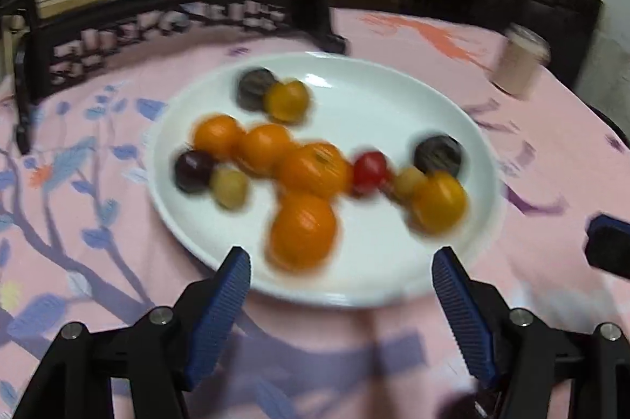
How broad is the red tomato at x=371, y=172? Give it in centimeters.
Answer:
2.4 centimeters
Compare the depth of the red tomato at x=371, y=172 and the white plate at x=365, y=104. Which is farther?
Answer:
the white plate
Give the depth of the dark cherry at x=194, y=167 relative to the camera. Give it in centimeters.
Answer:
19.1 centimeters
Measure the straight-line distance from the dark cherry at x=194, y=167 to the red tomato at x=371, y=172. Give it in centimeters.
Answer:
11.2 centimeters
